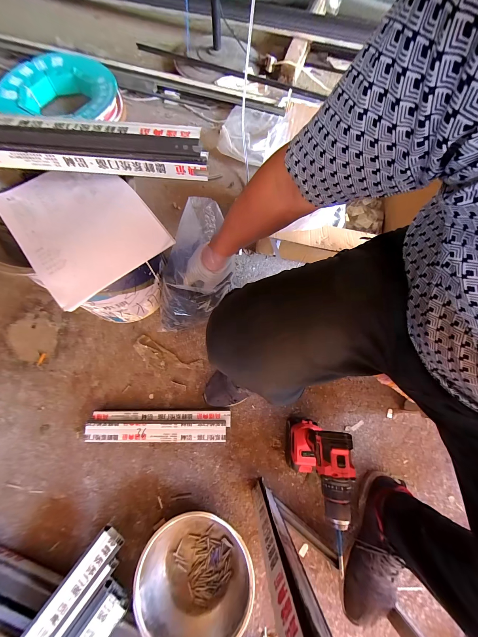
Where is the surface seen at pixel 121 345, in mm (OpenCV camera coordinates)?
(-342, 78, 685)

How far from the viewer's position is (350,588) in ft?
1.531

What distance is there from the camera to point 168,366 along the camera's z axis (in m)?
0.675

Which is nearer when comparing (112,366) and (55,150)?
(55,150)

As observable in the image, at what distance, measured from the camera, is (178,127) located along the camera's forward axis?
1.290 feet

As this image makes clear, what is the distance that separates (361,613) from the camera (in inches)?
17.59

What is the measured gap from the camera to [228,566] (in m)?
0.527

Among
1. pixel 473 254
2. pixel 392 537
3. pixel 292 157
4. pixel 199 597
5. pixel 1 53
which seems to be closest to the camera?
pixel 473 254

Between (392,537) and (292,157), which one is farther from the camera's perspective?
(392,537)

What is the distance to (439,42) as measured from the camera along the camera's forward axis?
0.125 metres

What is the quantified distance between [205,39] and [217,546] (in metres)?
1.906

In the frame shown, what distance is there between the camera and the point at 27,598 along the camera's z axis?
0.469 m

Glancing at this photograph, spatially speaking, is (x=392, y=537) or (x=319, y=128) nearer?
(x=319, y=128)

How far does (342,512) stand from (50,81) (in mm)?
1612

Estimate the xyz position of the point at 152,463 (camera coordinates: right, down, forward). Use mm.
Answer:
(-220, 372, 602)

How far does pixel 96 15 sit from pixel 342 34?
3.774ft

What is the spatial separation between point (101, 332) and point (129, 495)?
434mm

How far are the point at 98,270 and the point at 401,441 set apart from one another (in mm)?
821

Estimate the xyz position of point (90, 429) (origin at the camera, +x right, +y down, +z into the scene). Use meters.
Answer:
(-0.376, 0.280, 0.596)

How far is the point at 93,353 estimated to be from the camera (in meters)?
0.677

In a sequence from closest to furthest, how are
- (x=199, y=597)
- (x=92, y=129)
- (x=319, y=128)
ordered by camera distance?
(x=319, y=128), (x=92, y=129), (x=199, y=597)

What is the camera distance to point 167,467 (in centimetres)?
60.1

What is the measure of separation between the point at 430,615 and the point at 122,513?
2.354 ft
